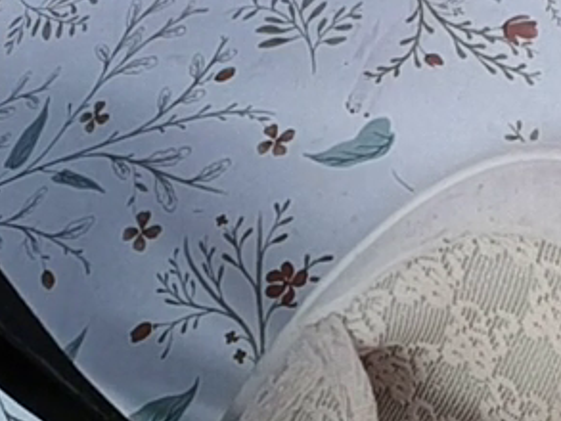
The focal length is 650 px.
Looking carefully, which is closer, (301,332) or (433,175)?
(301,332)

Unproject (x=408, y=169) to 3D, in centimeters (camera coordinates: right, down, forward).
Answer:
(3.8, -1.2, 19.0)

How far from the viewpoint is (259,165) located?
0.211 meters

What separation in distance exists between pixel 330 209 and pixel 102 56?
13.2 cm

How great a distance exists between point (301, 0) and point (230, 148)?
6.5 cm

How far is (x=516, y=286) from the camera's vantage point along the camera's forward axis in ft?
0.389

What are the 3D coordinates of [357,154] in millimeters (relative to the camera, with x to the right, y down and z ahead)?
(23, -17, 199)

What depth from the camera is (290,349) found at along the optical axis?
0.132 m

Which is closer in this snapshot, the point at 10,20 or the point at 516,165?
the point at 516,165

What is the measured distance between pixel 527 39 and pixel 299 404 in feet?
0.456

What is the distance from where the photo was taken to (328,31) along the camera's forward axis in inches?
8.83

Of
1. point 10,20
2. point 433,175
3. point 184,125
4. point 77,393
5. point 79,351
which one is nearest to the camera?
point 77,393

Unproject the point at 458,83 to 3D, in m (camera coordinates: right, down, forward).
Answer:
(0.055, -0.040, 0.197)

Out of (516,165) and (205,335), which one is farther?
(205,335)

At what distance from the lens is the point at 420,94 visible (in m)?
0.200

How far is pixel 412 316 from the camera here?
12.4cm

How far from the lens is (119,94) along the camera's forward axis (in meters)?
0.251

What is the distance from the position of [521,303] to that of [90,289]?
0.486 ft

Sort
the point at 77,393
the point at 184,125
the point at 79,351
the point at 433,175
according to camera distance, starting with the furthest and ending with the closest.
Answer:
the point at 184,125
the point at 79,351
the point at 433,175
the point at 77,393

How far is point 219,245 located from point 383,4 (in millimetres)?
102

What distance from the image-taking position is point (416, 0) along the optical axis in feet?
0.710

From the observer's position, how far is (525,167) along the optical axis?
0.124 meters

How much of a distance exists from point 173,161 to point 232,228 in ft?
0.126
